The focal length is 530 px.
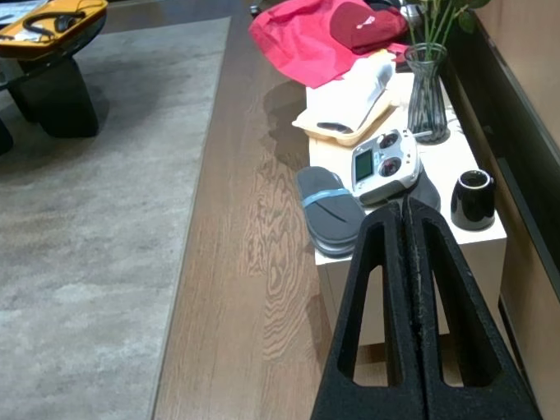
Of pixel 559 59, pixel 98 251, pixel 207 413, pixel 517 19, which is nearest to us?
pixel 559 59

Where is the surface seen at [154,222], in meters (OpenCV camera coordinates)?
(-0.414, 0.039, 1.829)

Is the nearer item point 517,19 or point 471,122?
point 517,19

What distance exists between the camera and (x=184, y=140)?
7.121 feet

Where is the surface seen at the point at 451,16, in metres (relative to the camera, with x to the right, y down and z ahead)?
(0.383, -0.441, 1.169)

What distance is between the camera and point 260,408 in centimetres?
123.9

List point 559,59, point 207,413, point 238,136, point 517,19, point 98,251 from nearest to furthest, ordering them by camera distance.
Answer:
point 559,59
point 517,19
point 207,413
point 98,251
point 238,136

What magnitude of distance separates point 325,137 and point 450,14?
1.293 ft

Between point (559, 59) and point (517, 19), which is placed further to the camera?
point (517, 19)

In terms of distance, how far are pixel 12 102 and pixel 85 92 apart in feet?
2.101

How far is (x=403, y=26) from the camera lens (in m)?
1.571

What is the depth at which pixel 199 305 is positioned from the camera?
151.7cm

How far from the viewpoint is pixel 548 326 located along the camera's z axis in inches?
37.30

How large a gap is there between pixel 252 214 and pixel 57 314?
25.07 inches

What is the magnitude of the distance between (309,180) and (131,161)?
1165mm

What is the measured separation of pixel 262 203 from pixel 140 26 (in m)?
1.763

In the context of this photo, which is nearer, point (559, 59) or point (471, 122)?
point (559, 59)

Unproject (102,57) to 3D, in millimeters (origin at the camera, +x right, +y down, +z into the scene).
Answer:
(-897, -780, 2880)

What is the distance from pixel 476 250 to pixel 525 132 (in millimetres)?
245

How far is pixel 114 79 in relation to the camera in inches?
104.93

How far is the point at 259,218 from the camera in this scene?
1745 mm

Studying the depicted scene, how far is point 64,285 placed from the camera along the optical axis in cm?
168.0

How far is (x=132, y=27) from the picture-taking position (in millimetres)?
3100
